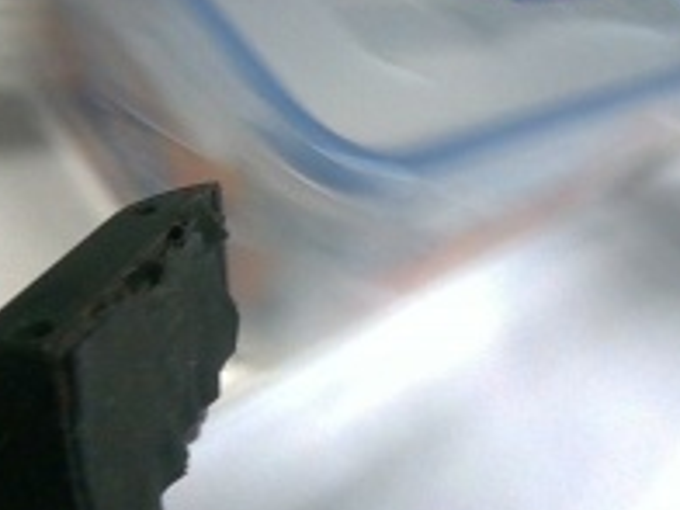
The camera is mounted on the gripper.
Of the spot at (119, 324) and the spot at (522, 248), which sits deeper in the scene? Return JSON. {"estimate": "spot at (522, 248)"}
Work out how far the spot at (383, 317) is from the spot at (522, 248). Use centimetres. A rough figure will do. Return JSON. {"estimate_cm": 7}
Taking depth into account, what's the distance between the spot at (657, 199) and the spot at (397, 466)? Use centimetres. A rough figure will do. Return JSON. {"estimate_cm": 19}
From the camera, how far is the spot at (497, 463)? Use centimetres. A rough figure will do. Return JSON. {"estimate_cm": 19}
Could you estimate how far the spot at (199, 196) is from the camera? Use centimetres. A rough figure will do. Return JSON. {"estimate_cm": 10}
